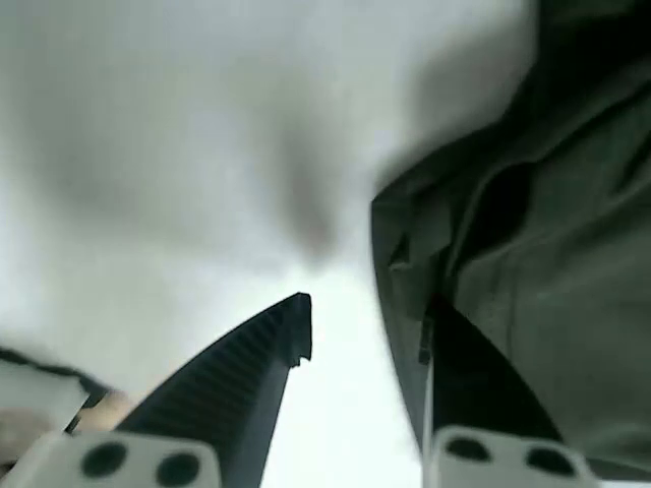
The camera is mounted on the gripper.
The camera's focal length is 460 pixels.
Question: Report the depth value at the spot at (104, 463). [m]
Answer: About 0.071 m.

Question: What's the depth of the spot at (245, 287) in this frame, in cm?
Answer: It's about 13.4 cm away.

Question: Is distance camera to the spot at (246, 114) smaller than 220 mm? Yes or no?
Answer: Yes.

